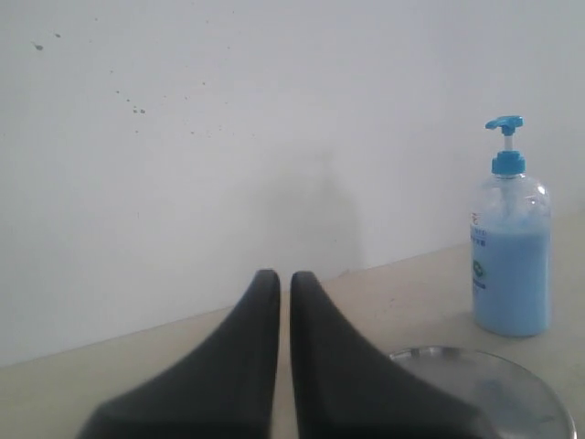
From where the camera is, is the spot at (192, 323) the more distant one compared to the blue bottle at (512, 251)?
yes
What is the depth value of the spot at (132, 117)?
20.3 in
Tell me the distance from the viewpoint to the spot at (151, 236).
22.1 in
How far from the camera would you say the spot at (294, 91) is?
22.4 in
I'd like to know how much farther the spot at (24, 348) is than the spot at (474, 253) from where the camera is.
3.3 in
How far away from the viewer does the spot at (375, 176) sit?
25.3 in
